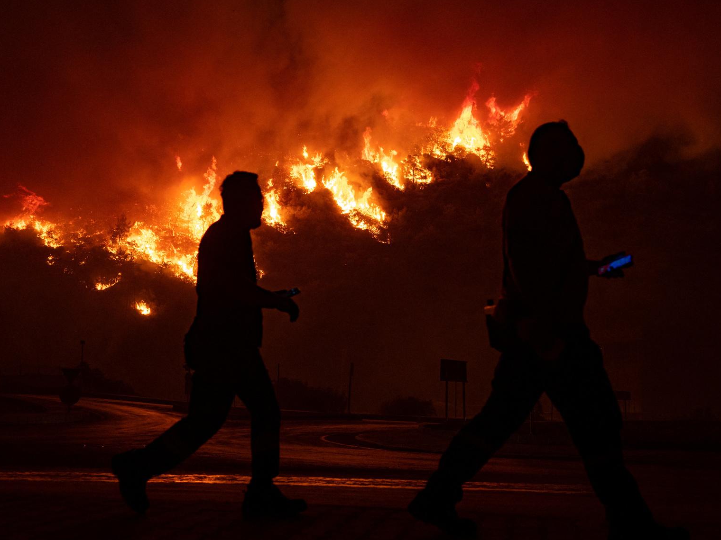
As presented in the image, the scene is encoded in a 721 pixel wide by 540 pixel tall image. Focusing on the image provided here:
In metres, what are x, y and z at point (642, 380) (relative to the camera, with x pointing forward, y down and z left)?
(70.97, 10.21, -25.96)

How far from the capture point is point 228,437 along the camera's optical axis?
1628cm

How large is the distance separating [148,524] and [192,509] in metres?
0.56

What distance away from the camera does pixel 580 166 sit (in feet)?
12.7

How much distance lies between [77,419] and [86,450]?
11.6 meters

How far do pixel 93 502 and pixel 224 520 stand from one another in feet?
3.83

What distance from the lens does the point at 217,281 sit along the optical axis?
14.8ft

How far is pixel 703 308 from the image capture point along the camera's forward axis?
244 feet

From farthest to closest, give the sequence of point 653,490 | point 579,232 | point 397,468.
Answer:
point 397,468 → point 653,490 → point 579,232

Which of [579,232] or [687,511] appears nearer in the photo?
[579,232]

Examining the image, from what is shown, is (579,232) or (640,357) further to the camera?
(640,357)

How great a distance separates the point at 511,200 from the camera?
12.4 ft

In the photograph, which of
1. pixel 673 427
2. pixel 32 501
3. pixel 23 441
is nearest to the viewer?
pixel 32 501

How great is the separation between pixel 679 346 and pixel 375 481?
7027 cm

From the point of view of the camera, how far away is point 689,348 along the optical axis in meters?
71.7

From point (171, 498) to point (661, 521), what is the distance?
126 inches

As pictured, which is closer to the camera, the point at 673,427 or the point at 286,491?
the point at 286,491

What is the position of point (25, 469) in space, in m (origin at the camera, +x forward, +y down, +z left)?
(8.50, 2.17, 3.64)

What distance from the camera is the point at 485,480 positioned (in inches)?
330

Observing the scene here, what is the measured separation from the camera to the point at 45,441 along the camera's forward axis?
13793 millimetres

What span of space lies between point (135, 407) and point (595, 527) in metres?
32.6

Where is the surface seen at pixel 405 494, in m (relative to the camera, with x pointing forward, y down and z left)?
(6.37, 1.85, -0.37)

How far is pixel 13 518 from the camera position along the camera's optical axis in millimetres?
4079
